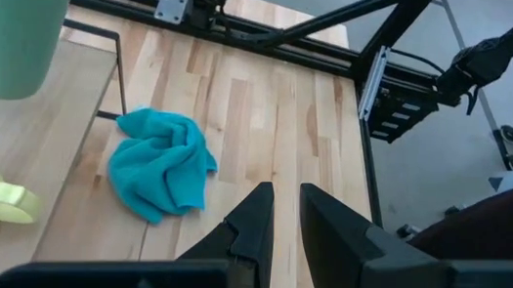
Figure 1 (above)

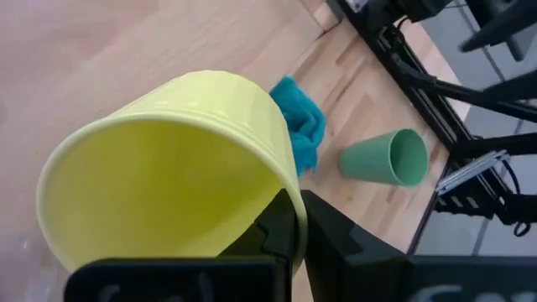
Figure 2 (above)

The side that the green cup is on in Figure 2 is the right.
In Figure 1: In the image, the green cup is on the left.
